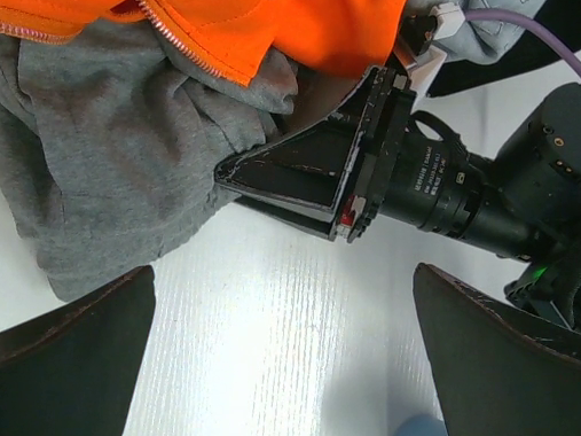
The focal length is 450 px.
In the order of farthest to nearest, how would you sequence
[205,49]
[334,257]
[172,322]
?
[334,257] > [172,322] > [205,49]

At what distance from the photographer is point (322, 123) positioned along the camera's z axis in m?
0.272

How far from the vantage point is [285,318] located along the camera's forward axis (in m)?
0.332

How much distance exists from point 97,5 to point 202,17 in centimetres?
5.4

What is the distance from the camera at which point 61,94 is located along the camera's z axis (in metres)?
0.228

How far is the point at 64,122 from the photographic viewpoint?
22.0 centimetres

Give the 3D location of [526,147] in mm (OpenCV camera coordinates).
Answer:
(119, -36, 226)

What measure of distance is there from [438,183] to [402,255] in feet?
0.418

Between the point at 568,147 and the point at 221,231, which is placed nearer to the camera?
the point at 568,147

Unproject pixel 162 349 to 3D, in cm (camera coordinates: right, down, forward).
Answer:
(-8.6, 8.8, 29.7)

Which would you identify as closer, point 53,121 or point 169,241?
point 53,121

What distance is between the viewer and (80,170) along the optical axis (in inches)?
8.80

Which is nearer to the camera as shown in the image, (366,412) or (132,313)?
(132,313)

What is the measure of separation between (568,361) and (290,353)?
0.912ft

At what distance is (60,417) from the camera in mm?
88

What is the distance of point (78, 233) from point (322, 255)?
0.581 feet

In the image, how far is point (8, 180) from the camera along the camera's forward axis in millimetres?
234

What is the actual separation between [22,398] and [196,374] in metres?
0.243

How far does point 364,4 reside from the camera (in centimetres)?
24.2

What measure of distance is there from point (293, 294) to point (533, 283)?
0.160m

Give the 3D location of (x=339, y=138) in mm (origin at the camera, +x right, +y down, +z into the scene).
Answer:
(30, -48, 271)

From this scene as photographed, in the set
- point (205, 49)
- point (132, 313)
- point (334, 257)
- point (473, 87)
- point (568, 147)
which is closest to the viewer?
point (132, 313)

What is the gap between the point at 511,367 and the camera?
85 millimetres
